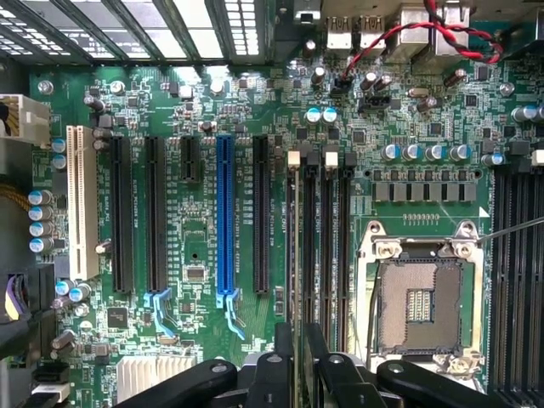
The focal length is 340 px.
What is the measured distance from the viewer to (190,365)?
0.199 m

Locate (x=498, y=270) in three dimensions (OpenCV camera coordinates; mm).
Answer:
(135, 37, 196)

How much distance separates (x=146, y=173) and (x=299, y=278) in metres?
0.107

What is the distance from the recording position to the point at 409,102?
19.7 centimetres

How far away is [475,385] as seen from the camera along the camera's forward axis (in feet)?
0.644

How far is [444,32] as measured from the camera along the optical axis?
0.312 feet

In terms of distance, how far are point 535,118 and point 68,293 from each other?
11.58 inches

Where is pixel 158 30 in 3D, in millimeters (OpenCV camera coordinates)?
(-53, -84, 157)

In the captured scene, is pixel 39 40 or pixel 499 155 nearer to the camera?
pixel 39 40

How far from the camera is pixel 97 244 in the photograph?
195mm

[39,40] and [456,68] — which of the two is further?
[456,68]

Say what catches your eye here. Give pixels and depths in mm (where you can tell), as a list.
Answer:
- ram (297, 335)
- CPU socket (421, 301): 201 mm

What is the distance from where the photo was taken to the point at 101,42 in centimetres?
16.9

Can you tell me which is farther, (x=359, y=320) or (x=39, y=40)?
(x=359, y=320)

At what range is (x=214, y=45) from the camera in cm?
17.3

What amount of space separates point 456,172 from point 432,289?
72 mm

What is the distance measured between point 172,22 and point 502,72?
0.617ft

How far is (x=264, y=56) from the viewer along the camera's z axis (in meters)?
0.185
